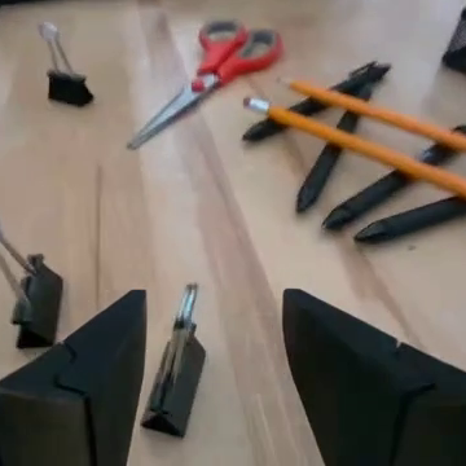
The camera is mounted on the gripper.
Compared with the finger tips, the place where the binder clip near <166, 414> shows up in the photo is lower.
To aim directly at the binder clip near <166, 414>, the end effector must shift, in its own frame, down.
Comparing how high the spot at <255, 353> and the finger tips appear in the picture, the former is lower.
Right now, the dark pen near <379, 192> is 138 millimetres from the gripper tips.
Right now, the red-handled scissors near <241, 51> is 278 millimetres from the gripper tips.
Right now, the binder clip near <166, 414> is 46 millimetres from the gripper tips.
